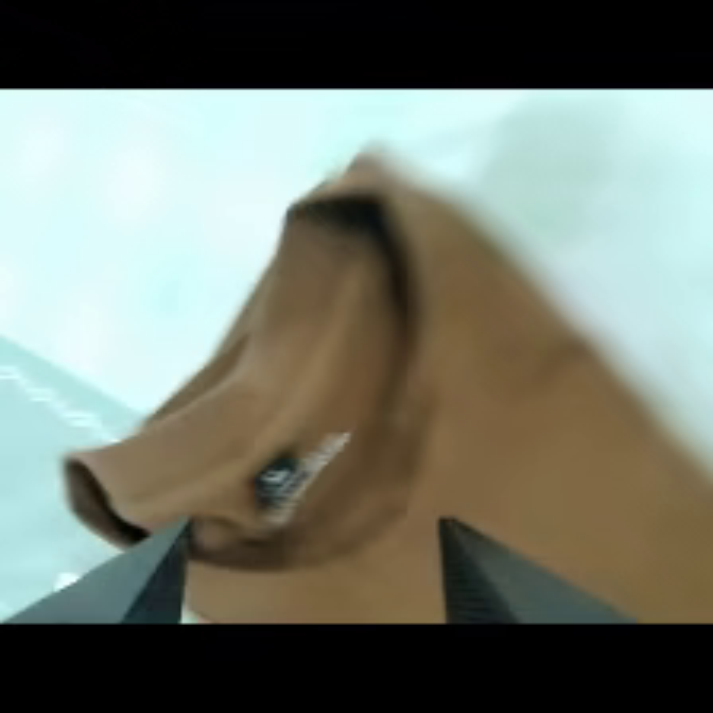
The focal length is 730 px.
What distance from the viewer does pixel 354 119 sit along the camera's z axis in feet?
0.93

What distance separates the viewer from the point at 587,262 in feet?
0.76

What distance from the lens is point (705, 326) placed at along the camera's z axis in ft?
0.70

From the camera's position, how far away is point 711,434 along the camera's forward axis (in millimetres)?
216

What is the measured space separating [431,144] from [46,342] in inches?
9.19

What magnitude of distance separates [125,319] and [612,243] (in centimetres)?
22.4

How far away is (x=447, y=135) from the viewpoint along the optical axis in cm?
26.0

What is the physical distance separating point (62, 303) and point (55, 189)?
0.06 m

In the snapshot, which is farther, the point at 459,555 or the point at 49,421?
the point at 49,421

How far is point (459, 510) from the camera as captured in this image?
0.856 ft

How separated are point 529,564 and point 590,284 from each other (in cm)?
10.9

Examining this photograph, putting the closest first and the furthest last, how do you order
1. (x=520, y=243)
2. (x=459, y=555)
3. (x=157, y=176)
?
1. (x=459, y=555)
2. (x=520, y=243)
3. (x=157, y=176)

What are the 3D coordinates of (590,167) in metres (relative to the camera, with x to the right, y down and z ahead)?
(0.089, -0.073, 0.231)

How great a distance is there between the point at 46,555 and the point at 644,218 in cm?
32.1

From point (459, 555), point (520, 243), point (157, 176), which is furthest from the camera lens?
point (157, 176)

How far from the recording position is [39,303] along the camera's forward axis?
0.40 metres

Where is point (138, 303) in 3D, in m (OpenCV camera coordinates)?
(-0.082, -0.044, 0.350)

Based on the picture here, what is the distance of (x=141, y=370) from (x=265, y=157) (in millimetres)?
116

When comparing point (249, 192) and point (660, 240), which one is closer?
point (660, 240)

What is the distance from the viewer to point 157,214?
344mm

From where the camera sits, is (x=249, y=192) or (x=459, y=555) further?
(x=249, y=192)

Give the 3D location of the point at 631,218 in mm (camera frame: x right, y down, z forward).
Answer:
(99, -55, 225)

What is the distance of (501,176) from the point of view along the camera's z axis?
24.9cm
